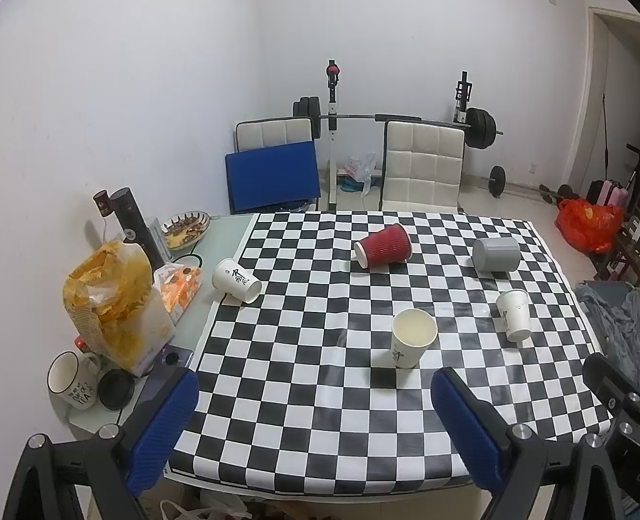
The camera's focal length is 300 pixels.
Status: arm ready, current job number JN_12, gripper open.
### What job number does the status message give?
JN_12

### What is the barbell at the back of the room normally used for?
It is normally used for lifting weights as exercise.

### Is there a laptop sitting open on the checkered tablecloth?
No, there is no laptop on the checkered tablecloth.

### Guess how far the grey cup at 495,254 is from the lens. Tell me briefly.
Estimated at 58.8 cm.

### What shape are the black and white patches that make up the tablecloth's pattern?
The patches are square.

